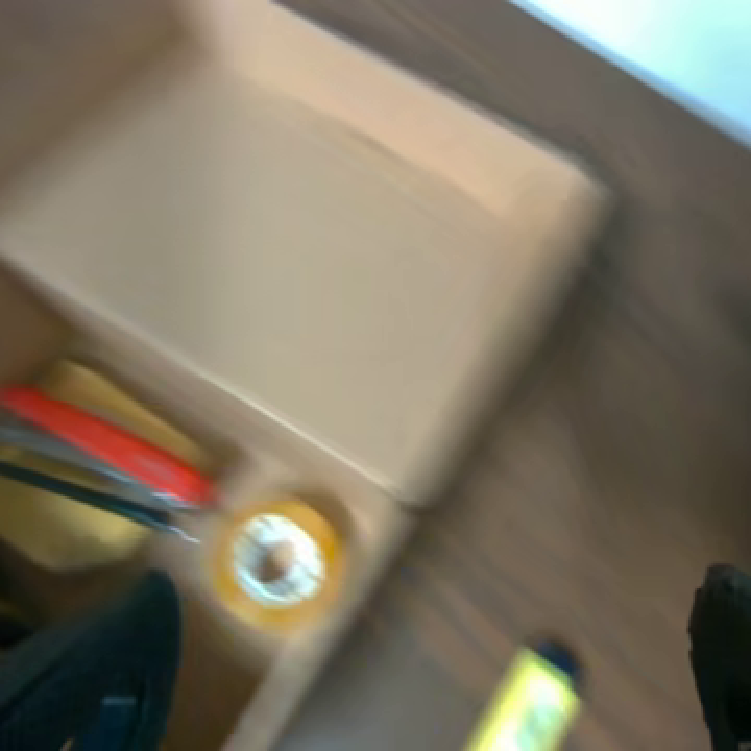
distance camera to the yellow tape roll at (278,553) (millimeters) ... 306
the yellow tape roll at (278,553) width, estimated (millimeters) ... 59
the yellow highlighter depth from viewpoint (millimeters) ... 292
